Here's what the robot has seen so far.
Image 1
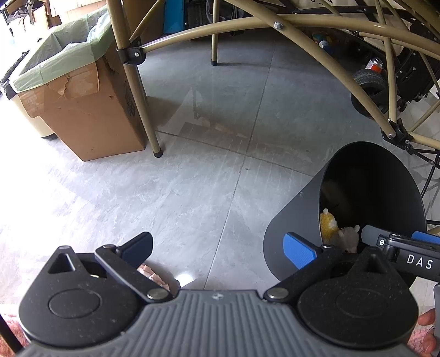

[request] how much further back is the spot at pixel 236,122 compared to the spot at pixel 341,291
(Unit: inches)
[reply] 20.1
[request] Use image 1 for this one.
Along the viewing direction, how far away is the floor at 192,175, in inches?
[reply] 19.6
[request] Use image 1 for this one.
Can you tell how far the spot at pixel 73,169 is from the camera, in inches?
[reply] 19.4
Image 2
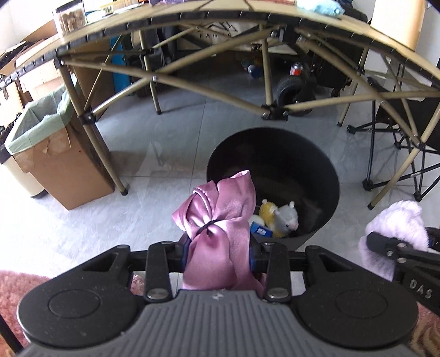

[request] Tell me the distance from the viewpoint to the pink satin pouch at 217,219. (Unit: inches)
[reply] 5.0
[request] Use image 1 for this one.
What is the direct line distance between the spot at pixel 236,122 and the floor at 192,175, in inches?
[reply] 8.0
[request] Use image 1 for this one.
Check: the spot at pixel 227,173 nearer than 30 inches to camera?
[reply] yes
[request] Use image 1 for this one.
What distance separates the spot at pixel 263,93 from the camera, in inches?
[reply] 24.3
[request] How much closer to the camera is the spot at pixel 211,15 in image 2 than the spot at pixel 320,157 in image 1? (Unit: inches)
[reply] 15.0
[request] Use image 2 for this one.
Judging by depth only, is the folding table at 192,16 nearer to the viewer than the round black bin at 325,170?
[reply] yes
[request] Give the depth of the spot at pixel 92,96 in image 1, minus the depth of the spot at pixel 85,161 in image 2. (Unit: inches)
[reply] -6.8
